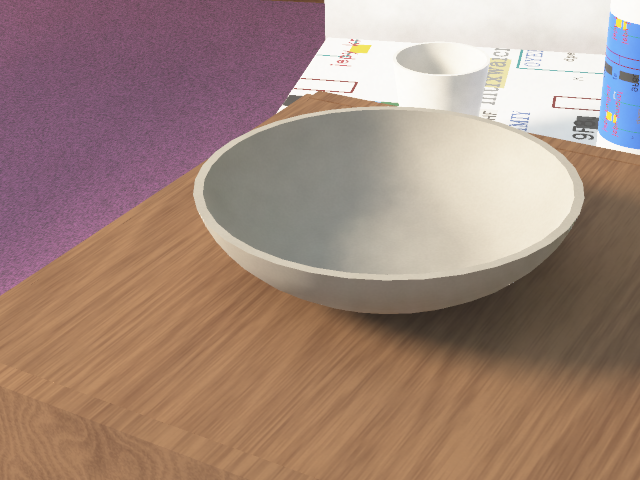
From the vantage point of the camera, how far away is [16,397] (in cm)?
33.7

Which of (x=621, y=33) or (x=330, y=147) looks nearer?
(x=330, y=147)

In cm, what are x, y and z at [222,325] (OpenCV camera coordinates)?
(-2.9, 2.6, 36.5)

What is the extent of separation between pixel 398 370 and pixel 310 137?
115 millimetres

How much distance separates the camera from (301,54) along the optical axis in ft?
12.036

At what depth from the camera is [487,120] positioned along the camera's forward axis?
422mm

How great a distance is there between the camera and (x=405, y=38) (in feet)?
4.735

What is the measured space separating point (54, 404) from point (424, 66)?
33.44 inches

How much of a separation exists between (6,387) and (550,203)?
0.176 meters

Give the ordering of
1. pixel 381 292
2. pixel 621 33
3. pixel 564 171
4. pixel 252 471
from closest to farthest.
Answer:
1. pixel 252 471
2. pixel 381 292
3. pixel 564 171
4. pixel 621 33

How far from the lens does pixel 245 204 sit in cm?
40.3

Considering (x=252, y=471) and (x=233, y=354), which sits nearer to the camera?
(x=252, y=471)

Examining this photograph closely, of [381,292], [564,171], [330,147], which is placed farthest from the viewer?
[330,147]

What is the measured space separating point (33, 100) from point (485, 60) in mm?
2484

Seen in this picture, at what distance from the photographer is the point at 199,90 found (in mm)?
3429

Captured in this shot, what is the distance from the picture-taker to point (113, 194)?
9.405 feet

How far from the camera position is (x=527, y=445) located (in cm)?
31.3

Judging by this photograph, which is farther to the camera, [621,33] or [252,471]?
[621,33]

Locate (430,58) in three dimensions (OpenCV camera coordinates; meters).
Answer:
(0.103, -0.169, 1.136)

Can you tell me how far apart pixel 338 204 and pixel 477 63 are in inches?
28.50

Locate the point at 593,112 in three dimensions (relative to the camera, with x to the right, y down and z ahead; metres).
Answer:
(0.273, -0.127, 1.218)

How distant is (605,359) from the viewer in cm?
34.6

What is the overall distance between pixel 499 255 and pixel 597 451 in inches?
3.63
